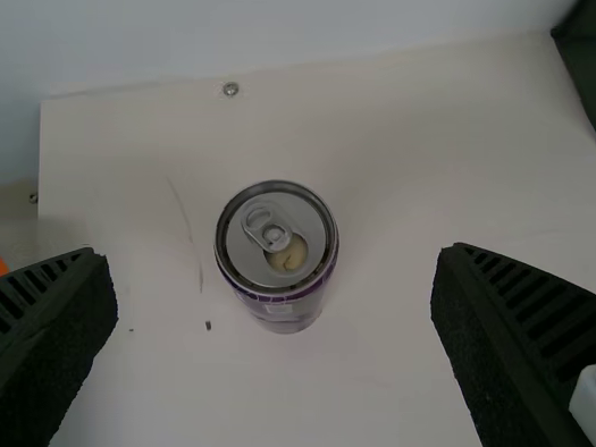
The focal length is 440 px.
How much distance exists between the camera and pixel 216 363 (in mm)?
322

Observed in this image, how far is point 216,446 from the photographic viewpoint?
305 mm

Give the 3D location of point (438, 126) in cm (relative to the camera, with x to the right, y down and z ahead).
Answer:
(12.3, -8.5, 38.5)

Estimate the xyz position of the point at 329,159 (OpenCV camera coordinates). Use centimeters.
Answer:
(2.7, -5.4, 37.3)

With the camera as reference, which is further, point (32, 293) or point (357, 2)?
point (357, 2)

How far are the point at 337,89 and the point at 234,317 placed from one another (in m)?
0.217

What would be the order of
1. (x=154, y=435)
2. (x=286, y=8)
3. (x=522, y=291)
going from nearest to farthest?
(x=522, y=291), (x=154, y=435), (x=286, y=8)

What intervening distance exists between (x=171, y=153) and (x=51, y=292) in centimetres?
29.1

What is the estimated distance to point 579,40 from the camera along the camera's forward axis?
0.392 meters

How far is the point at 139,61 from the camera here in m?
0.368

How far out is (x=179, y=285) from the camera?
1.111ft

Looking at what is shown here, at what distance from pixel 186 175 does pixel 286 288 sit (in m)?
0.207

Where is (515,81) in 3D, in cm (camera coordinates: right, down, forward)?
(20.1, -13.1, 40.1)

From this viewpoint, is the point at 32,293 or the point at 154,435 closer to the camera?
the point at 32,293

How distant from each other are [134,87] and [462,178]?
11.67 inches

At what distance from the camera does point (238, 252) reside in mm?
195

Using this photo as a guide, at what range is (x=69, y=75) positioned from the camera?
369 millimetres

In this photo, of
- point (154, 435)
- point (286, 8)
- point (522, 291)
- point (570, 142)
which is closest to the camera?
point (522, 291)

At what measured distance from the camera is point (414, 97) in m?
0.393

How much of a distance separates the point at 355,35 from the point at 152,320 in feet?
0.943

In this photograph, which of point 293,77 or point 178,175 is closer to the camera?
point 178,175

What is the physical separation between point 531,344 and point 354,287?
0.863 ft

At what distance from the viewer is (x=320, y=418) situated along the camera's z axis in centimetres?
31.1
